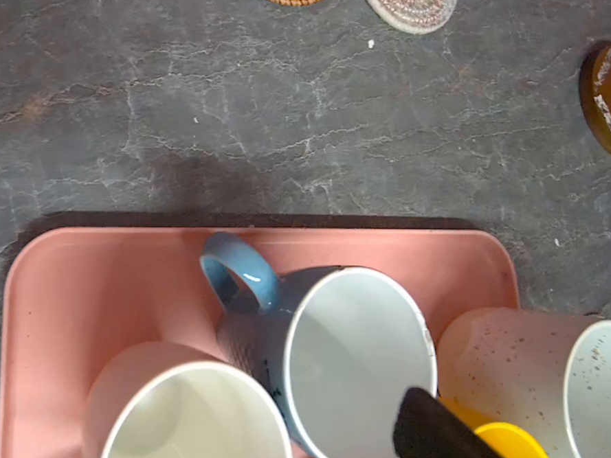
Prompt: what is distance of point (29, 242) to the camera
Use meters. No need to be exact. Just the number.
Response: 0.25

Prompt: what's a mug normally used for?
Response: It's used for drinking hot drinks like coffee or tea.

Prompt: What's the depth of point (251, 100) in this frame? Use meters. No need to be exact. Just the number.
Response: 0.33

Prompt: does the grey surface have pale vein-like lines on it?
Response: Yes, it does.

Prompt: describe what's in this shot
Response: A pink tray holding several mugs and a yellow item sits on a dark grey stone-look surface, with parts of a few round objects at the edges.

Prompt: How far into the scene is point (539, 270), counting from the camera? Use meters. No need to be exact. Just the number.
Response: 0.48

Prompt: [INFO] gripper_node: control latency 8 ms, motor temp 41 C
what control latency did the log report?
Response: The log reported a control latency of 8 ms.

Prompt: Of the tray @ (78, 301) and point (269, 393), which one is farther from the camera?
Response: tray @ (78, 301)

